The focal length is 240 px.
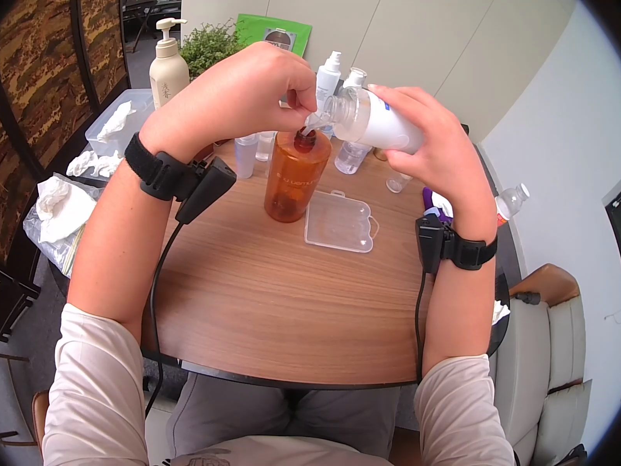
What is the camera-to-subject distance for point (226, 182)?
0.209 meters

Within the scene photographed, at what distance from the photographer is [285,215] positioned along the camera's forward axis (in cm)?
37.0

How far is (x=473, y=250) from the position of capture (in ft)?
0.704

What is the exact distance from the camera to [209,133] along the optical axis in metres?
0.160

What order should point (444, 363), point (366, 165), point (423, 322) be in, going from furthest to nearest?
point (366, 165) → point (423, 322) → point (444, 363)

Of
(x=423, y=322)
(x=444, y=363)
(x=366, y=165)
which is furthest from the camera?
(x=366, y=165)

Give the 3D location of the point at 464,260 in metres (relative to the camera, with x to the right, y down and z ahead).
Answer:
(0.172, 0.031, 0.226)

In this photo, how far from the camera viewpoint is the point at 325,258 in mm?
363

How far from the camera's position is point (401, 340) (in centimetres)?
33.3

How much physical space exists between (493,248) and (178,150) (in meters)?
0.328

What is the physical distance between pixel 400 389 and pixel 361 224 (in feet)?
1.276

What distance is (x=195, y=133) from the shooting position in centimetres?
15.3

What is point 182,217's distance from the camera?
0.213 m

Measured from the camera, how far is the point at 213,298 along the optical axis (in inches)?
11.45

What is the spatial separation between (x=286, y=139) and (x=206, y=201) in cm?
11.8

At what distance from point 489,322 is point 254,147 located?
429mm

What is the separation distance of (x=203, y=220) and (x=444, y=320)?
14.87 inches

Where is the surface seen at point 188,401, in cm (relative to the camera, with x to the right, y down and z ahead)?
(-21.6, 30.6, 31.1)

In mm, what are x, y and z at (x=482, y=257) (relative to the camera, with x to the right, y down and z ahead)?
(191, 27, 215)

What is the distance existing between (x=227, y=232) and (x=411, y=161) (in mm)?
267

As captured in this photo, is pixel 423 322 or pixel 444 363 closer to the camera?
pixel 444 363
